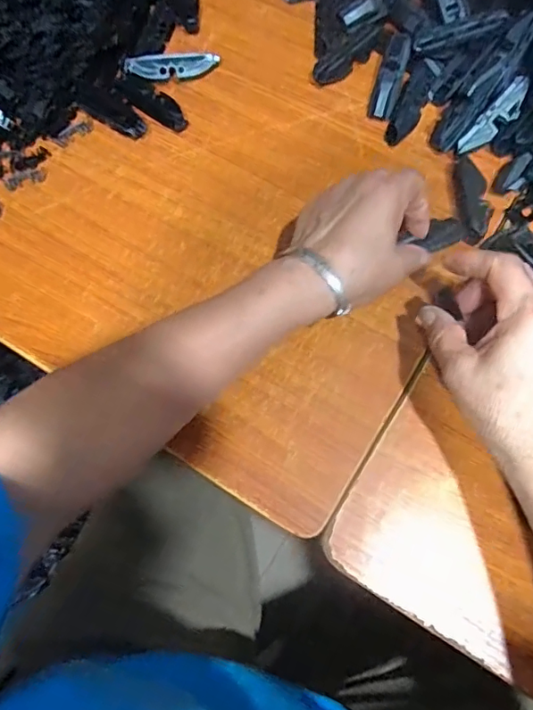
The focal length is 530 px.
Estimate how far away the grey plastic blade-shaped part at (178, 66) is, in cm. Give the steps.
Edge pixels: (123, 68), (219, 64)
Physical size ≈ 8.6 cm
Size in the image = √((219 − 123)² + (68 − 64)²) = 96 px
Depth = focal length × physical size / size in the image = 530 × 8.6 / 96 = 47.5 cm
